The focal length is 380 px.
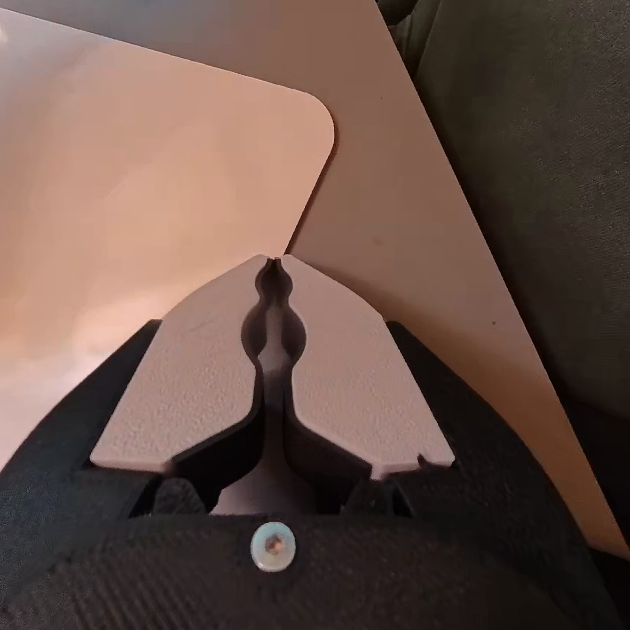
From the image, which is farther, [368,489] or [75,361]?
[75,361]

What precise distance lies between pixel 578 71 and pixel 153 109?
158mm

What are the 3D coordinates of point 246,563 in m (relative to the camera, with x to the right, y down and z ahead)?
(-0.009, 0.031, 0.050)

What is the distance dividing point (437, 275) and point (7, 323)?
178 mm

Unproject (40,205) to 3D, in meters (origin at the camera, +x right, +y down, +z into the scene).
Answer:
(-0.126, -0.050, 0.157)

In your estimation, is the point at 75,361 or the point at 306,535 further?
the point at 75,361

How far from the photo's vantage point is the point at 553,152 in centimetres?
12.2

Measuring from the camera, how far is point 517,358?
137mm

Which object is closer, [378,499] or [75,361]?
[378,499]

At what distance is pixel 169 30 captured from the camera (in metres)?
0.16

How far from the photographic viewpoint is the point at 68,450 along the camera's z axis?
0.206 feet

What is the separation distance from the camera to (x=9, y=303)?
0.500 ft

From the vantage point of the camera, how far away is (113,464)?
0.06m

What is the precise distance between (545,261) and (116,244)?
6.36 inches

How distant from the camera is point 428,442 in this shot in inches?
2.83

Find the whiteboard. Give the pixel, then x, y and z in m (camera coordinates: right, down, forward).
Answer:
(117, 202), at (-0.087, -0.050, 0.155)

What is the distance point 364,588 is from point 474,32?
6.62 inches

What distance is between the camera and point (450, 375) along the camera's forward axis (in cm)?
8.6
